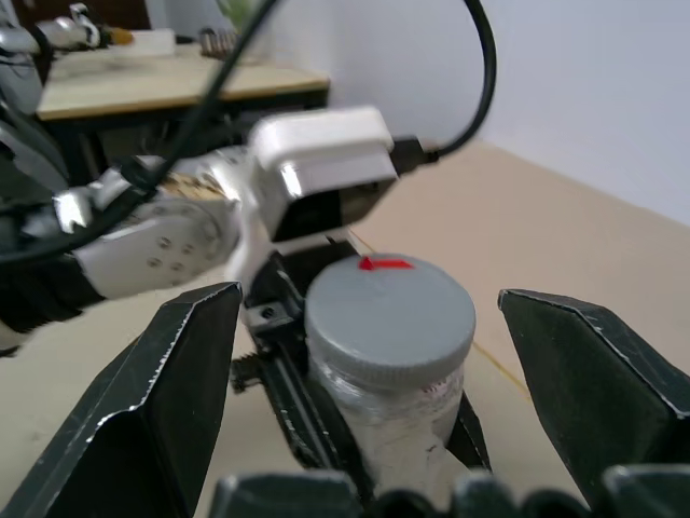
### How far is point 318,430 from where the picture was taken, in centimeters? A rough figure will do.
13 centimeters

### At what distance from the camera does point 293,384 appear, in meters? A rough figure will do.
0.15 meters

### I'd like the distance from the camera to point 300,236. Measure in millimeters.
169 millimeters

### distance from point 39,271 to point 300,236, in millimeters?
133 millimeters

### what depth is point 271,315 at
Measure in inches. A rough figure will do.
7 inches

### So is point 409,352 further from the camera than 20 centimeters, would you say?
no

